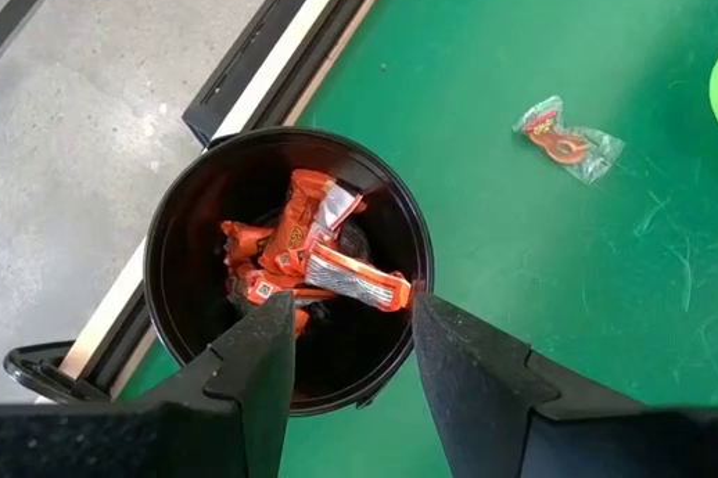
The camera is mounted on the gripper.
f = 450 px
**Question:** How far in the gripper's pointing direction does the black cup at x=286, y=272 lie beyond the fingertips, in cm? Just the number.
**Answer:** 16.6

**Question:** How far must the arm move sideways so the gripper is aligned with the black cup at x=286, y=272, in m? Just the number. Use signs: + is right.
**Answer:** -0.030

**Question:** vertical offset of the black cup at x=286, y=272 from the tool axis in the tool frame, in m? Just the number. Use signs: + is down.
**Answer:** 0.067

